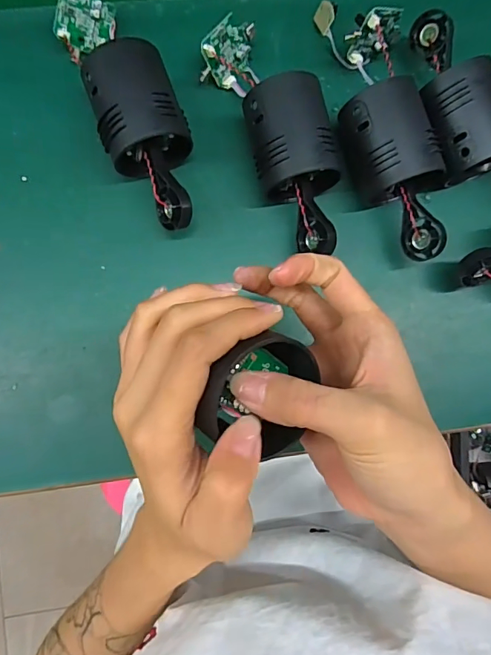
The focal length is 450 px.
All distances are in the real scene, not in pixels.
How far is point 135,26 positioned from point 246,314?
0.282 meters

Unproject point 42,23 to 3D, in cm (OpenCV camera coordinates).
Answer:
(-14.6, -21.9, 33.1)

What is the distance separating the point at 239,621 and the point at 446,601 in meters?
0.102

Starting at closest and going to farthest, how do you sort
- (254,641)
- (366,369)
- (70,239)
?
1. (366,369)
2. (254,641)
3. (70,239)

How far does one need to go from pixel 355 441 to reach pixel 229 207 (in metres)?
0.217

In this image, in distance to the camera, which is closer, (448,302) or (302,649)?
(302,649)

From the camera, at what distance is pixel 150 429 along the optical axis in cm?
17.0

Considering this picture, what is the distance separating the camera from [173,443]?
0.171 meters

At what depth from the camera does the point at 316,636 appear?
0.210 meters

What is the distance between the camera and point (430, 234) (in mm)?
305

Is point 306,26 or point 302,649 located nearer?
point 302,649

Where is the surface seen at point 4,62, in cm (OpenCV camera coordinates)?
(-17.3, -19.1, 33.1)

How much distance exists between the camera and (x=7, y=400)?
314mm

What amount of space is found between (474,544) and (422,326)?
164 mm

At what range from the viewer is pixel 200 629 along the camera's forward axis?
22.6 centimetres

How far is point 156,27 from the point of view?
34.1cm

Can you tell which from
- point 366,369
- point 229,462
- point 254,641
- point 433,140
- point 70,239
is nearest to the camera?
point 229,462

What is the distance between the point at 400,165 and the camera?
11.44 inches

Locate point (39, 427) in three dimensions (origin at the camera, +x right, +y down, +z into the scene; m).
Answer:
(-0.143, 0.070, 0.314)

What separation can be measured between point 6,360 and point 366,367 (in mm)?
250

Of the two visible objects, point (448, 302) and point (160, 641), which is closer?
point (160, 641)

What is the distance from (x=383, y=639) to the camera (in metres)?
0.197

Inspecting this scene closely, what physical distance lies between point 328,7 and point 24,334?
322 millimetres
